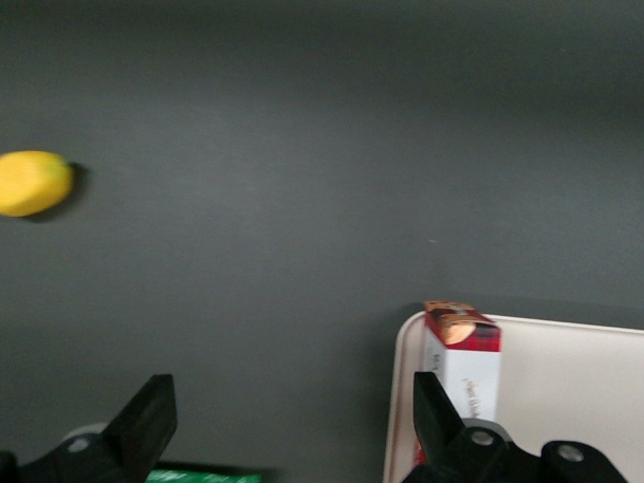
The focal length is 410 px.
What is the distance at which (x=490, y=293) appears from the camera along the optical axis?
0.378 metres

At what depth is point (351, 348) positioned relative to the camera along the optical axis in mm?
381

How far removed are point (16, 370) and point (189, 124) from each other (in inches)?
11.38

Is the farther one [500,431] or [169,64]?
[169,64]

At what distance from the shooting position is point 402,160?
1.267 ft

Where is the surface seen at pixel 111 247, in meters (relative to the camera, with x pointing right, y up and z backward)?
(-0.202, -0.006, -0.391)

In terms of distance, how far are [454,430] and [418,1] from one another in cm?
40.4

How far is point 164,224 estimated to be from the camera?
390mm

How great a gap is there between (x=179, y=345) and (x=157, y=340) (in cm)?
2.2

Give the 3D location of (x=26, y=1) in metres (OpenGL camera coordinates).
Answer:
(-0.290, 0.236, -0.404)

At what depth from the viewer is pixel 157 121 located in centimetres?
39.5

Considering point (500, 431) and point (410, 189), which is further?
point (410, 189)

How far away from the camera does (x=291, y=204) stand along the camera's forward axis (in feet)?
1.271

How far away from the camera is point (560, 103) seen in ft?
1.265

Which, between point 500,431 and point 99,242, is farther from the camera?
point 99,242

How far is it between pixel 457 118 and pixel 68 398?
1.495ft

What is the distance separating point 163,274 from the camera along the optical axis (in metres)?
0.389

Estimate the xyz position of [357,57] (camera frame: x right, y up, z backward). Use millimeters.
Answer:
(34, 176, -392)

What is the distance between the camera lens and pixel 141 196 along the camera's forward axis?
0.392 metres

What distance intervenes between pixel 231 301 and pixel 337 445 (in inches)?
6.55

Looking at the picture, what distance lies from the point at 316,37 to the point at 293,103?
0.068m
